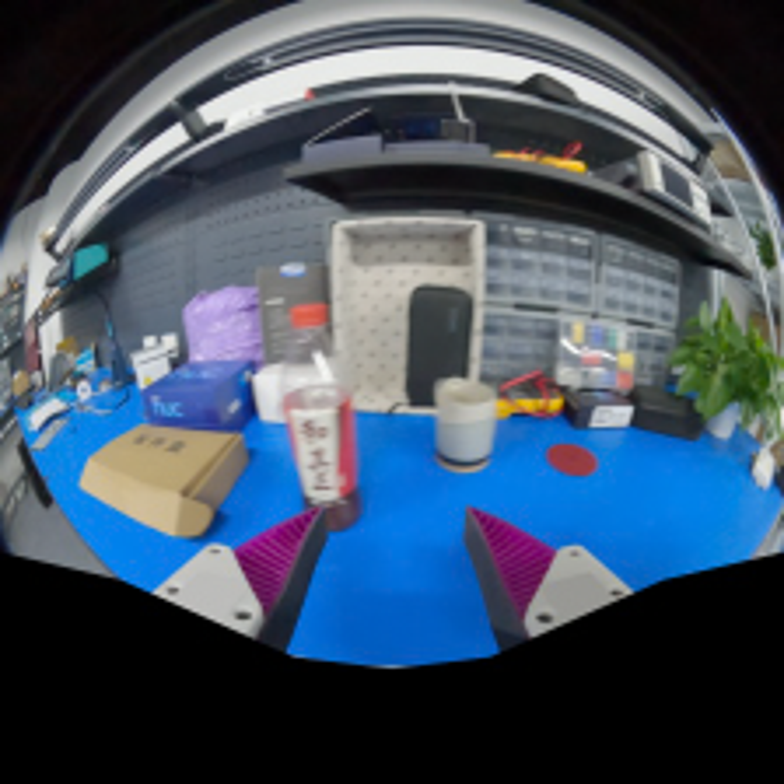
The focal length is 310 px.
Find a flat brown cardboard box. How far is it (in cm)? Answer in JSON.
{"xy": [162, 477], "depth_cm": 31.7}
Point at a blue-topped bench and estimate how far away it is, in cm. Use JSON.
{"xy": [421, 526], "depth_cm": 36.1}
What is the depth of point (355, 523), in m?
0.369
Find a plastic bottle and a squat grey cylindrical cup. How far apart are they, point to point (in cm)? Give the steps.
Plastic bottle: pixel (323, 442), depth ≈ 30.4 cm
Squat grey cylindrical cup: pixel (467, 428), depth ≈ 43.7 cm
Offset in the image plane ≈ 17.9 cm
Depth offset = 43.7 − 30.4 = 13.3 cm
Distance = √(offset in the image plane² + depth offset²) = √(17.9² + 13.3²) = 22.3 cm
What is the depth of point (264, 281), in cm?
65.8
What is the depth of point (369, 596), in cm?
26.2
